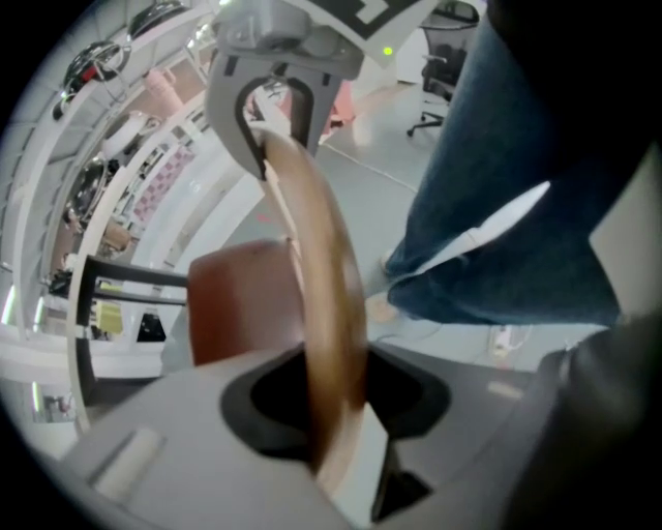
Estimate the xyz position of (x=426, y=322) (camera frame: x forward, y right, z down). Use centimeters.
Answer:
(65.9, 45.9, 28.3)

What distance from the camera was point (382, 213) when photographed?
0.838m

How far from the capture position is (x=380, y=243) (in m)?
0.808

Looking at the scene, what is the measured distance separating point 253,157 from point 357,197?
34.23 inches

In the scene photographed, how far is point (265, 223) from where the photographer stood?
93.4 cm

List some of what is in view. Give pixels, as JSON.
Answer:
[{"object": "rail", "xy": [321, 270]}]

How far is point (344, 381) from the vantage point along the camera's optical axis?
0.068 m

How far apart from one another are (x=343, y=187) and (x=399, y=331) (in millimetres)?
873

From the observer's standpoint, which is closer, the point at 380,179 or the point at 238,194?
the point at 380,179

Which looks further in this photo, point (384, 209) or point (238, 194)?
point (238, 194)

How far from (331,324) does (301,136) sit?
15.4 centimetres

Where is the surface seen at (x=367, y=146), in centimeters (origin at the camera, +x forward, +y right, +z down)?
(97.9, 26.7, -87.8)

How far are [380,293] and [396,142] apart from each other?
3.711 feet

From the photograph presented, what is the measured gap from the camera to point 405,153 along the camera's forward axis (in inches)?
36.12

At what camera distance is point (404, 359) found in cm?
6.9

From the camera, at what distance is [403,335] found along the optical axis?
65.3 centimetres

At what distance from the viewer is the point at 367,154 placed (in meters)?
0.956

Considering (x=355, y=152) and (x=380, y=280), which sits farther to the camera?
(x=355, y=152)
